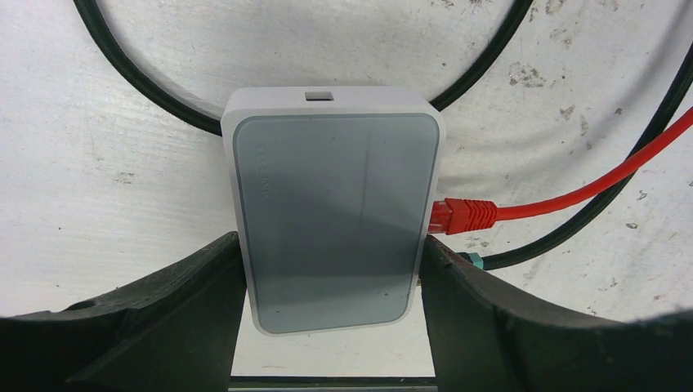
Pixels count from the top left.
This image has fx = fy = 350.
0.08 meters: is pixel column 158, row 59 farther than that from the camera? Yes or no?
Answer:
Yes
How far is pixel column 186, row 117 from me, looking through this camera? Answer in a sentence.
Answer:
The image puts pixel column 186, row 117 at a depth of 0.152 meters.
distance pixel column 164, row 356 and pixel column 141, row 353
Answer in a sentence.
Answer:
Taking depth into account, pixel column 164, row 356 and pixel column 141, row 353 are 0.010 meters apart.
